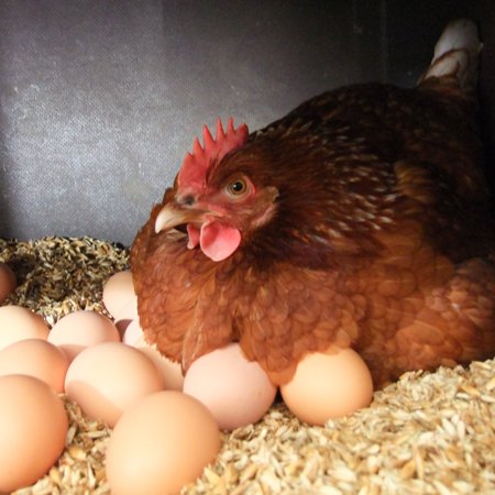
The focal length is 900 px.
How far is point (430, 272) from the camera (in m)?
0.493
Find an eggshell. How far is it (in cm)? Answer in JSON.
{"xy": [110, 380], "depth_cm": 47.7}
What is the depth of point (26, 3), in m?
0.698
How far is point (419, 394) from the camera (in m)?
0.469
